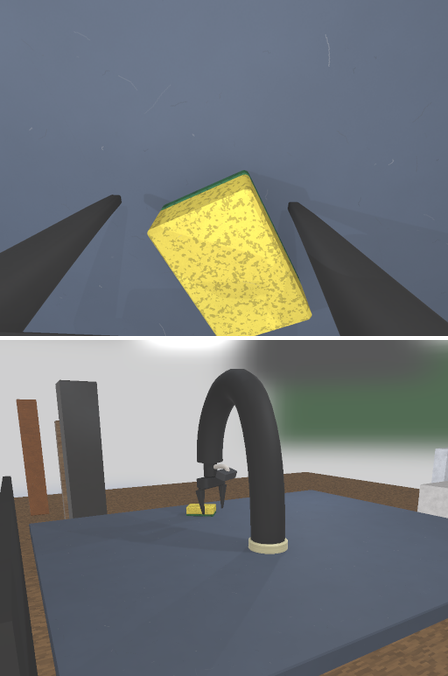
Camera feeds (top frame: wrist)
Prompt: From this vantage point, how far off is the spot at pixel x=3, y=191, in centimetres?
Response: 13.6 centimetres

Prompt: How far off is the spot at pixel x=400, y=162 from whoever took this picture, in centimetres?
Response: 12.2 centimetres

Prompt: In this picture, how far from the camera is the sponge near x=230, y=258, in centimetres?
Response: 11.1 centimetres

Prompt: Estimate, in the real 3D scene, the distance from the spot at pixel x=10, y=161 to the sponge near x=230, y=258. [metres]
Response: 0.136 metres

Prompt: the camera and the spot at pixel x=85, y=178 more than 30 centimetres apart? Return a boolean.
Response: False

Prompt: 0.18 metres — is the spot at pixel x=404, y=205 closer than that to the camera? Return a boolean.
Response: True

